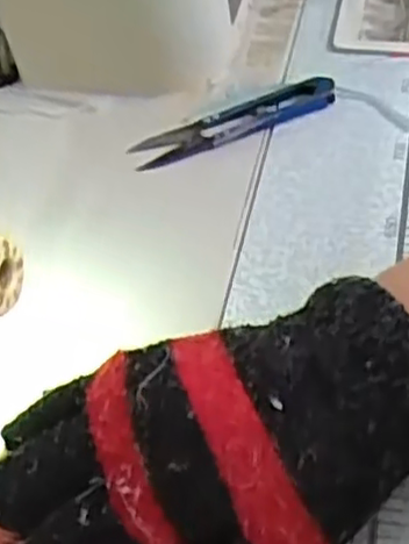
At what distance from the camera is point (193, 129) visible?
0.398m

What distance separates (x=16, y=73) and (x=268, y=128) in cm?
14.5

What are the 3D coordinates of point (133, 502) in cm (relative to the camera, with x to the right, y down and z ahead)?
(-2.0, 6.4, 21.2)

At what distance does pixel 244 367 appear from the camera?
234 mm

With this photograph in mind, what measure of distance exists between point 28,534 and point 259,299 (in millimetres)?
141

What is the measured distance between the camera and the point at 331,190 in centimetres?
36.1

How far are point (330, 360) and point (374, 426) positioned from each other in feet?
0.080

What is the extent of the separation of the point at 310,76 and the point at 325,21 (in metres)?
0.065

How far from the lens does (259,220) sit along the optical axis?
0.354 meters

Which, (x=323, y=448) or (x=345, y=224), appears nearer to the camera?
(x=323, y=448)

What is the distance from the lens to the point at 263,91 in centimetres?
40.8

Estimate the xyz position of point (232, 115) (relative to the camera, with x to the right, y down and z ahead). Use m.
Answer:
(0.015, -0.077, 0.397)

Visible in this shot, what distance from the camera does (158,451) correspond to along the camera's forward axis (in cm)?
21.5

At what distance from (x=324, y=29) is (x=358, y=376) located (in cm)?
27.6

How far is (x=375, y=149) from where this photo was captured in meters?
0.377

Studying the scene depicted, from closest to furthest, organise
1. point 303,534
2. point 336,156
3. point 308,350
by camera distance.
1. point 303,534
2. point 308,350
3. point 336,156

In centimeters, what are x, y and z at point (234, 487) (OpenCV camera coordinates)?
(0.8, 6.0, 21.2)

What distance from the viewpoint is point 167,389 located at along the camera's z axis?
226mm

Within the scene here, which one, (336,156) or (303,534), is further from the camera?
(336,156)

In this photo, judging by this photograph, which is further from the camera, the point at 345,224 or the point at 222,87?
the point at 222,87

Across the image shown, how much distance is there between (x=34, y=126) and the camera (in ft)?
1.404

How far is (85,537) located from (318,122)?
0.251m

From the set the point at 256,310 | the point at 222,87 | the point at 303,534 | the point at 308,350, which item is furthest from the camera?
the point at 222,87
